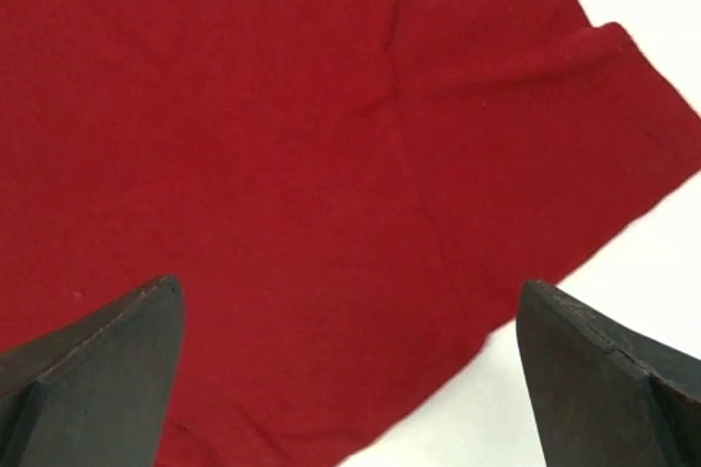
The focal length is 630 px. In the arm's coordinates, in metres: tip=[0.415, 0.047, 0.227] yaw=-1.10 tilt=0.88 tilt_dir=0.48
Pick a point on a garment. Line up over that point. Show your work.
Garment: pixel (106, 80)
Where the gripper would land: (359, 247)
Offset right in the picture ≈ -0.148 m
Offset up in the picture ≈ 0.097 m
Picture right, in the arm's axes = (cos(yaw), sin(yaw)) = (cos(-1.10), sin(-1.10)) = (0.454, -0.891)
Picture up, in the arm's axes = (-sin(yaw), cos(yaw)) = (0.891, 0.454)
Move = offset right · picture right + offset up · picture up = -0.148 · (0.454, -0.891) + 0.097 · (0.891, 0.454) = (0.019, 0.176) m
Target = tip + move = (0.415, 0.047) + (0.019, 0.176) = (0.434, 0.223) m
Length of the move = √(0.019² + 0.176²) = 0.177 m
Lined up already (within 0.02 m)? 0.177 ≥ 0.02, so no
